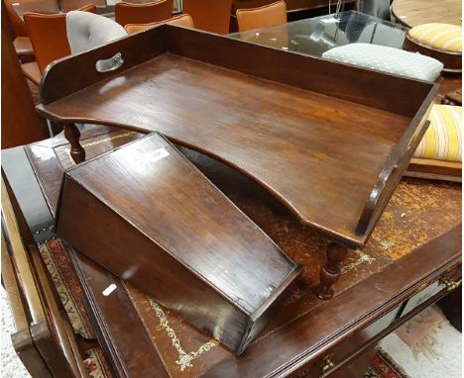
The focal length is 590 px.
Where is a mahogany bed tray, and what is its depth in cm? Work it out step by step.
Location: (255, 120)
Edge pixels: (50, 66), (406, 164)
Apparent size = √((406 − 50)² + (164 − 66)²) = 369 px
True size ≈ 61.4 cm
Depth = focal length × true size ÷ apparent size = 590 × 61.4 ÷ 369 = 98.2 cm
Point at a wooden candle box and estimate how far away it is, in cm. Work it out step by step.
Location: (175, 238)
Edge pixels: (74, 167), (273, 308)
Apparent size = √((273 − 74)² + (308 − 167)²) = 244 px
True size ≈ 34.9 cm
Depth = focal length × true size ÷ apparent size = 590 × 34.9 ÷ 244 = 84.4 cm
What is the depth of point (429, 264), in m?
0.960
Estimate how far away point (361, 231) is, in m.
0.764
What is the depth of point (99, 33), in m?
1.179
